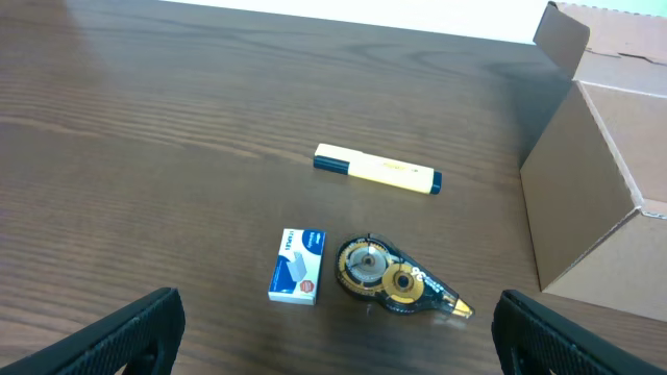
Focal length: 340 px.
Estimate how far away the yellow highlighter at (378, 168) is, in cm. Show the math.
True size ≈ 11.6 cm
Edge pixels: (314, 154), (441, 183)
Size in the image = √((441 - 314)² + (183 - 154)²) = 130 px
Distance from the camera = focal length × true size / size in the image = 340 × 11.6 / 130 = 30.3 cm
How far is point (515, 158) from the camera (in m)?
0.34
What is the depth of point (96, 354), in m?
0.06
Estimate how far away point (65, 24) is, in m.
0.49
